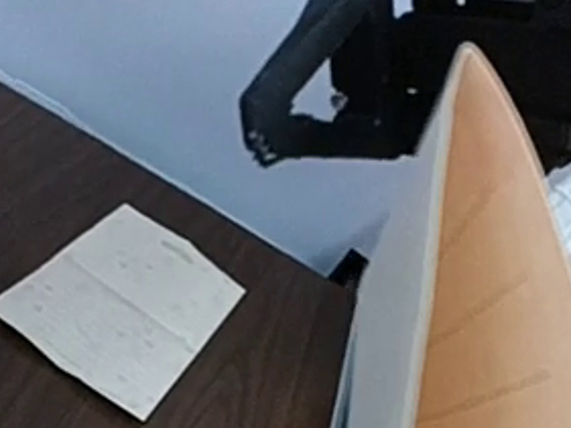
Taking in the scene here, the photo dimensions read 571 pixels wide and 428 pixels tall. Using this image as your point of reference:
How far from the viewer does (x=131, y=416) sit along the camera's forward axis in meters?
0.444

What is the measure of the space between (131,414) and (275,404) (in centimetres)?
13.0

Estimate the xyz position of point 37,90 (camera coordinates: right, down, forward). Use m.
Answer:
(-0.286, -0.150, 0.756)

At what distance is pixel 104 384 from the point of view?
449mm

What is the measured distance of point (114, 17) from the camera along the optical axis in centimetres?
70.3

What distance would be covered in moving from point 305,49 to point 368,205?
582 millimetres

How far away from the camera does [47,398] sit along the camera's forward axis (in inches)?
16.48

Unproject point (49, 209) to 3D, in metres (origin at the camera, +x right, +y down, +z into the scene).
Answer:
(-0.202, -0.007, 0.568)

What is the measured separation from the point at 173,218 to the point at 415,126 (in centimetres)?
46.5

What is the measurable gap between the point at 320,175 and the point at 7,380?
1.381 feet

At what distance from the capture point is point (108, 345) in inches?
18.94

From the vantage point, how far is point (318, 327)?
63.6 centimetres

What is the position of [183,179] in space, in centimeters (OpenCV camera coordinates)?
(-11.4, -4.0, 76.9)

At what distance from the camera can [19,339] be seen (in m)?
0.445

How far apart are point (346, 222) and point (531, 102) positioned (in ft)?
1.841

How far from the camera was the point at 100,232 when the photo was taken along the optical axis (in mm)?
579

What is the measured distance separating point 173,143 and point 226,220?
0.379ft

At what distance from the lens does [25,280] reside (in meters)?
0.488
